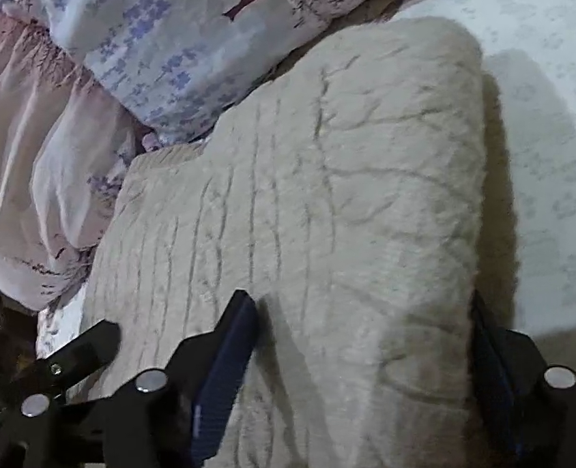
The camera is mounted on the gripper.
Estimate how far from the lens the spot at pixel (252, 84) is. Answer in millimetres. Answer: 250mm
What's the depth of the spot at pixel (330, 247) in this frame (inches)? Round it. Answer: 4in
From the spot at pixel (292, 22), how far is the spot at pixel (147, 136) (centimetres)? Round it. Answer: 18cm
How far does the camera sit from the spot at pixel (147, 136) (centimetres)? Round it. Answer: 34cm
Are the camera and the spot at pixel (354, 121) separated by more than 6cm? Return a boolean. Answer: true
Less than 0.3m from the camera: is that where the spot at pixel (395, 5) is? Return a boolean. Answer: true
